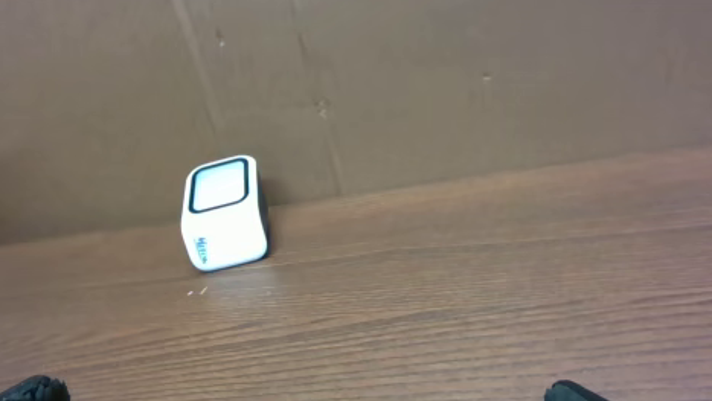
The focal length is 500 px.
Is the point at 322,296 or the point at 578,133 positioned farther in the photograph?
the point at 578,133

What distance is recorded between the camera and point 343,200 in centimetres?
64.7

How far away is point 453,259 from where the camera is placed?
18.33 inches

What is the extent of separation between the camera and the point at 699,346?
32.2 centimetres

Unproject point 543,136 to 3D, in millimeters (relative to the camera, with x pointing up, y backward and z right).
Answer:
(72, -585, 210)

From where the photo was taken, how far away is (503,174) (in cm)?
60.7

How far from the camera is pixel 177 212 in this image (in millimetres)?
718

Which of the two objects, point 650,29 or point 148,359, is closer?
point 148,359

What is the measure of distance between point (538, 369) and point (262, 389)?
193 mm

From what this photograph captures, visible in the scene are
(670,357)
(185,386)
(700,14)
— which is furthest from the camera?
(700,14)

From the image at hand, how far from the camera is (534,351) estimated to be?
0.344 meters

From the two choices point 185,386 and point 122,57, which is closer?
point 185,386

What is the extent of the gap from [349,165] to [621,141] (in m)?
0.306

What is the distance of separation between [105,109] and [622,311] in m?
0.647

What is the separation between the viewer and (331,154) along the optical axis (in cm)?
63.7

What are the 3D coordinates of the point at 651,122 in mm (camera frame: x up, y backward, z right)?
(82, -561, 313)

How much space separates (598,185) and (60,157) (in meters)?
0.722

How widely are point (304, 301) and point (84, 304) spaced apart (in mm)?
280

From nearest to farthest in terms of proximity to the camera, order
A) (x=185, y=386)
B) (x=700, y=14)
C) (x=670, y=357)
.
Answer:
(x=670, y=357), (x=185, y=386), (x=700, y=14)

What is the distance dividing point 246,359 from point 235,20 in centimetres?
39.3

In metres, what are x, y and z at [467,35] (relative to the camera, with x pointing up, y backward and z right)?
(0.176, -0.550, 0.117)

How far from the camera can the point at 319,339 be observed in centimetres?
40.0

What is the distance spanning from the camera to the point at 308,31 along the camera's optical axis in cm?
57.2
